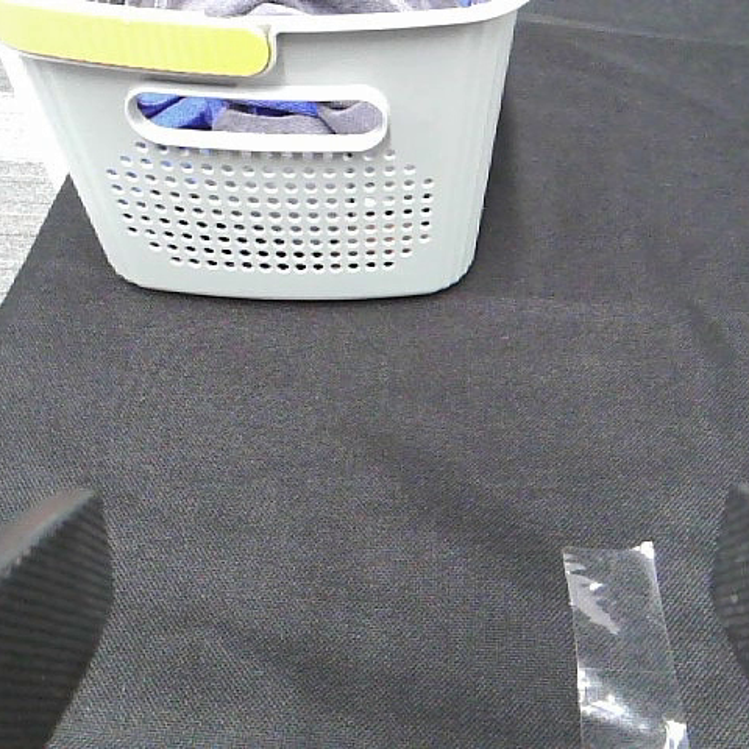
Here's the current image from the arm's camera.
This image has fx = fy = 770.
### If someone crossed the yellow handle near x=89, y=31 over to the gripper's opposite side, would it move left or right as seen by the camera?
right

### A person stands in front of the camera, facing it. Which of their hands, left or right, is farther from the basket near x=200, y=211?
left

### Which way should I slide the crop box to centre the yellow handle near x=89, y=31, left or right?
left

